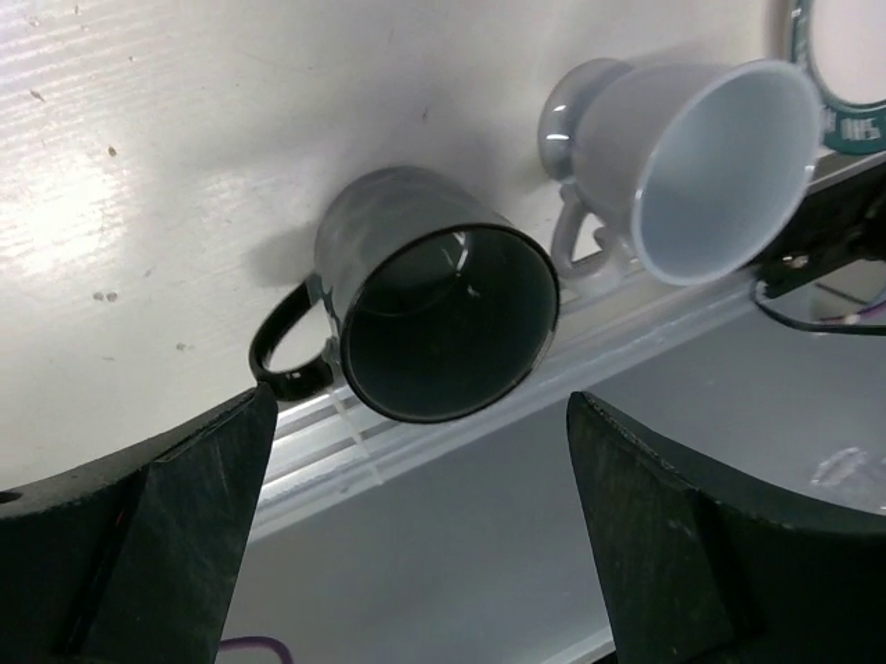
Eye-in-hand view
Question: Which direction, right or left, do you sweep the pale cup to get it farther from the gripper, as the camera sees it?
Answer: right

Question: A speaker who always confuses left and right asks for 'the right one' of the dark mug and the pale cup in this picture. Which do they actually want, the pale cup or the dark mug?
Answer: the dark mug

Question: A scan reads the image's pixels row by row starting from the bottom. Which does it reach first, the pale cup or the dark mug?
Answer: the dark mug

